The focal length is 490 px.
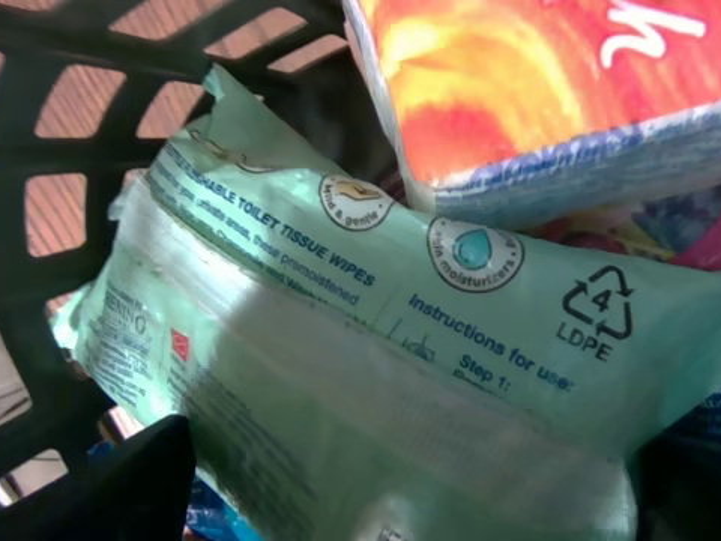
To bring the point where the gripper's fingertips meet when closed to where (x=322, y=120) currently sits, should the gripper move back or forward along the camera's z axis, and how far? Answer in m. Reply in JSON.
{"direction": "forward", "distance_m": 0.049}

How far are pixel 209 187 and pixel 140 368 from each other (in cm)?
3.9

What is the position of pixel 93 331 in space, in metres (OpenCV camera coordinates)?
(-0.055, 0.013, 0.104)

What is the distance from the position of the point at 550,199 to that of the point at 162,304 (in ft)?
0.24

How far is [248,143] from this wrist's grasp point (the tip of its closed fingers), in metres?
0.07

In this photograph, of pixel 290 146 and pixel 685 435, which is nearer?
pixel 685 435

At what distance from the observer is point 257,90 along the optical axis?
5.25 inches

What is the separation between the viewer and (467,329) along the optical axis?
2.92 inches

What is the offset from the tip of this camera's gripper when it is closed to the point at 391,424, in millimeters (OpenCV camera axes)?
(-1, -10, -20)

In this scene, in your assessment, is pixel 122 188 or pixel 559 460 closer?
pixel 559 460

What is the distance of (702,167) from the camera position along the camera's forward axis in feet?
0.24

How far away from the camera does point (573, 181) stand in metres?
0.07

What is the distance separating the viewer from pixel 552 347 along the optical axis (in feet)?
0.23

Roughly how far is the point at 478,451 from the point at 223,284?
0.169 feet

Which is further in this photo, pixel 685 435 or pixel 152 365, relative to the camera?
pixel 152 365

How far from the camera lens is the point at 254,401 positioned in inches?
3.33

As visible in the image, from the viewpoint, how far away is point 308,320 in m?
0.08

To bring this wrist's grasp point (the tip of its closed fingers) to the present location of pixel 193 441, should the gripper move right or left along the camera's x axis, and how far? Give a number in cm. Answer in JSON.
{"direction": "left", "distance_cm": 3.7}

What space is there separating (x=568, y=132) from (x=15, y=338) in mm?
118

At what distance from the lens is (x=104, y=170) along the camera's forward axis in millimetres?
119

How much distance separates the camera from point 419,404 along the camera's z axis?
0.07m

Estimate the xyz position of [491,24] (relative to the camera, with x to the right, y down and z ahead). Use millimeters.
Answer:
(21, -39, 75)

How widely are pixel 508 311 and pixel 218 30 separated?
0.08 m

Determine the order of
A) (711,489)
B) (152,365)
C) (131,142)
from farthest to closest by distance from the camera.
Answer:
(131,142) → (152,365) → (711,489)

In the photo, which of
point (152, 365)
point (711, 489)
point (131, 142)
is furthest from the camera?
point (131, 142)

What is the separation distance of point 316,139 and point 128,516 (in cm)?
10.5

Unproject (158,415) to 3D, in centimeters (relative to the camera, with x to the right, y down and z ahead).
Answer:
(-3.9, 2.8, 9.8)
